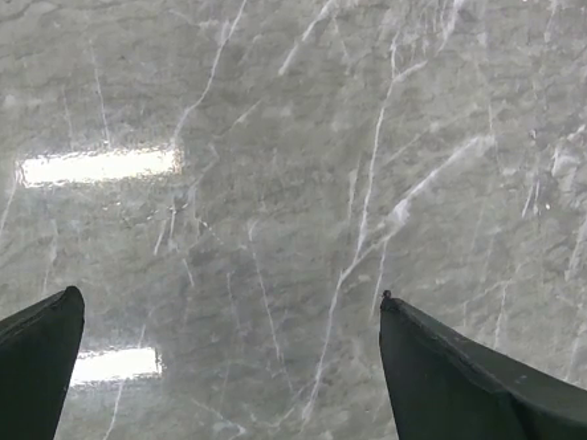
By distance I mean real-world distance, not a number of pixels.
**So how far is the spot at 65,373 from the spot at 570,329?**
Taking depth into account, the spot at 65,373 and the spot at 570,329 are 0.41 m apart.

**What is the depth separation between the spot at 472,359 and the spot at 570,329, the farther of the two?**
Seen from the camera, the spot at 570,329 lies further off than the spot at 472,359 by about 0.33 m.

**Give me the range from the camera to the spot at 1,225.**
The z-distance from the camera to the spot at 1,225 is 0.32 m.

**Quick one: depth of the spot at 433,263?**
From the lens, the spot at 433,263 is about 0.39 m away.

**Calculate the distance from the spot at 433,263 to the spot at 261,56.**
Taking depth into account, the spot at 433,263 and the spot at 261,56 are 0.19 m apart.

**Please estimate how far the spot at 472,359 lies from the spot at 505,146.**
Between the spot at 472,359 and the spot at 505,146, the distance is 0.34 m.

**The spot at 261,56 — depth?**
The spot at 261,56 lies at roughly 0.36 m from the camera.

